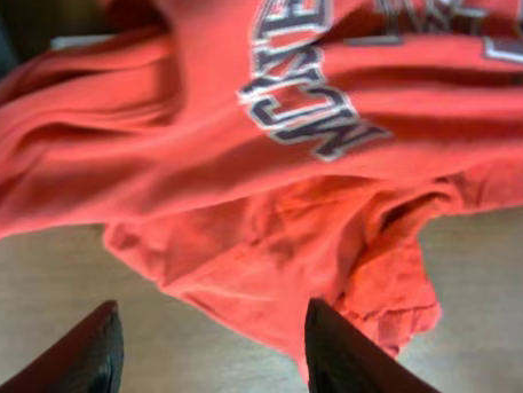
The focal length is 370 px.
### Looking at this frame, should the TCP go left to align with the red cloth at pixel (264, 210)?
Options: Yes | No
No

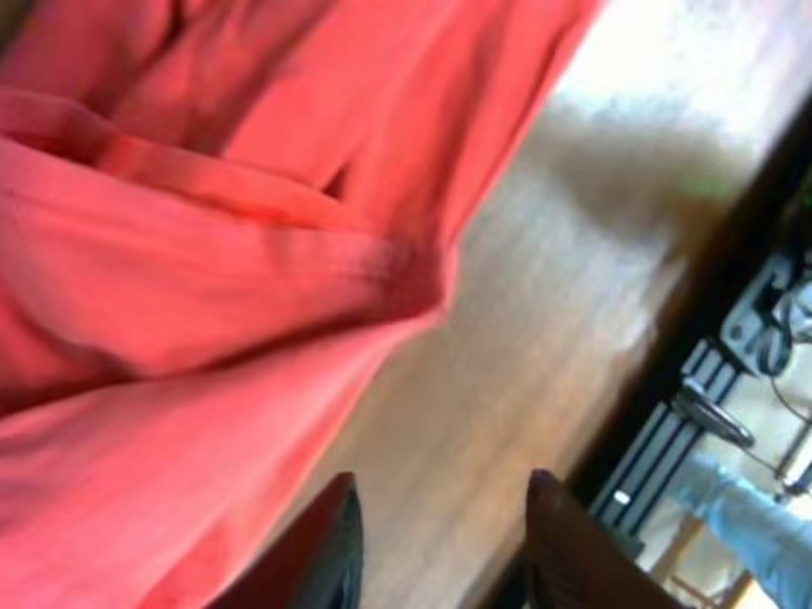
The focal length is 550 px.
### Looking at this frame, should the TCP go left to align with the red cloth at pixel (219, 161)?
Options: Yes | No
Yes

